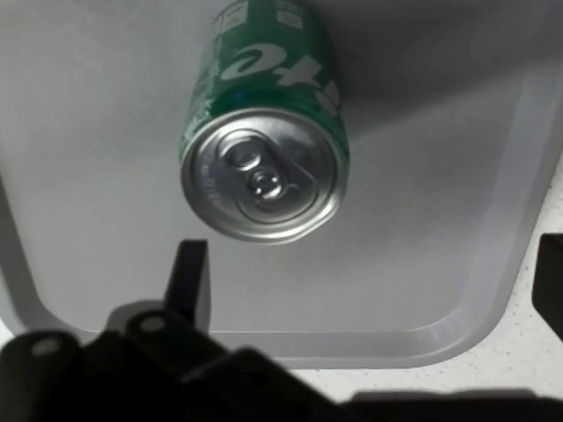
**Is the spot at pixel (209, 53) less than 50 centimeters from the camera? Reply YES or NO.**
YES

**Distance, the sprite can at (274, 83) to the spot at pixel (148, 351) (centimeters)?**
About 10.9 centimeters

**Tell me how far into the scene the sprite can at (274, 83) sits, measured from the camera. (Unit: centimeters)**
About 18.9 centimeters

